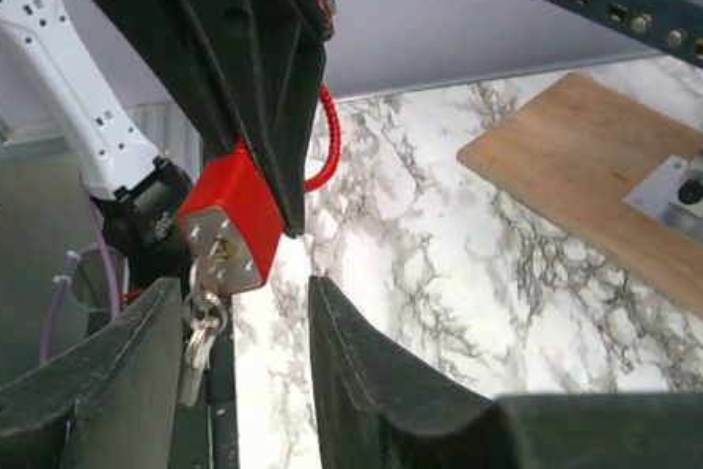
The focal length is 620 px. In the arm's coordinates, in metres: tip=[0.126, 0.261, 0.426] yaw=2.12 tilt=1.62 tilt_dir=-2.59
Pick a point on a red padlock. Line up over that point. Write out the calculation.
Red padlock: pixel (228, 216)
Where the gripper would land: below the image
Offset right in the image ≈ -0.007 m
Offset up in the image ≈ 0.031 m
Image right, in the arm's axes = (cos(yaw), sin(yaw)) = (cos(2.12), sin(2.12)) = (-0.522, 0.853)
Image up, in the arm's axes = (-sin(yaw), cos(yaw)) = (-0.853, -0.522)
Move = offset right × image right + offset up × image up = -0.007 × (-0.522, 0.853) + 0.031 × (-0.853, -0.522) = (-0.023, -0.022) m
Target = tip + move = (0.126, 0.261) + (-0.023, -0.022) = (0.103, 0.239) m
Distance to move = √((-0.023)² + (-0.022)²) = 0.032 m
Lined up before the move (within 0.02 m)? 0.032 ≥ 0.02, so no
